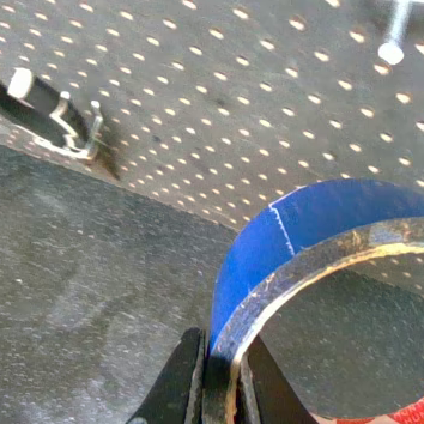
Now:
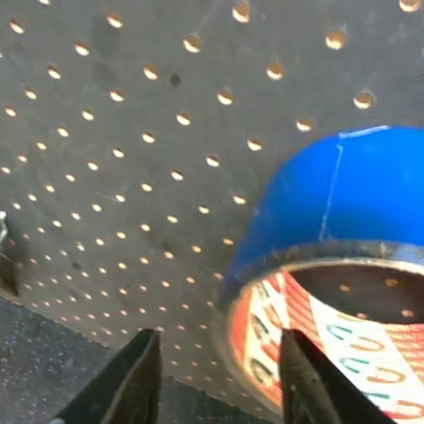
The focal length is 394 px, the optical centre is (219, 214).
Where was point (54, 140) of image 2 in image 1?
[123, 25]
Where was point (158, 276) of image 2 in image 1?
[219, 133]
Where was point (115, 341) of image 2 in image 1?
[198, 207]
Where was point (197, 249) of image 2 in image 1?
[244, 101]
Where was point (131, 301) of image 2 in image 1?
[203, 164]
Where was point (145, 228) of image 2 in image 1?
[202, 90]
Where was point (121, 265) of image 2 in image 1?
[190, 130]
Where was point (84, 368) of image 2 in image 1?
[176, 229]
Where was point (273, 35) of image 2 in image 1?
out of view
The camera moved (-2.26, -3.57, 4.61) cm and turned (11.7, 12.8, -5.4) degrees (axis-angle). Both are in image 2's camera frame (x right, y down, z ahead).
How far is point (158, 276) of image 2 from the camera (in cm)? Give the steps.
In image 1: (219, 133)
Lens distortion: small
With the camera's turn undone = (219, 133) rotated by (-11.7, -12.8, 5.4) degrees = (134, 210)
Disparity in y = 210 − 276 = -66 px
Pixels from centre = 210 − 214 = -4 px
Depth = (focal length × move down − pixels from centre × move ahead) ÷ disparity = (394 × (-3.57) − (-4) × 4.61) ÷ (-66) = (-1406.58 − (-18.44)) ÷ (-66) = -1388.14 ÷ (-66) = 21.0 cm
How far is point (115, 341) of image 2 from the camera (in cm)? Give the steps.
In image 1: (198, 207)
Lens distortion: small
With the camera's turn undone = (198, 207) rotated by (-11.7, -12.8, 5.4) degrees = (103, 283)
Disparity in y = 283 − 341 = -58 px
Pixels from centre = 283 − 214 = 69 px
Depth = (focal length × move down − pixels from centre × move ahead) ÷ disparity = (394 × (-3.57) − 69 × 4.61) ÷ (-58) = (-1406.58 − 318.09) ÷ (-58) = -1724.67 ÷ (-58) = 29.7 cm
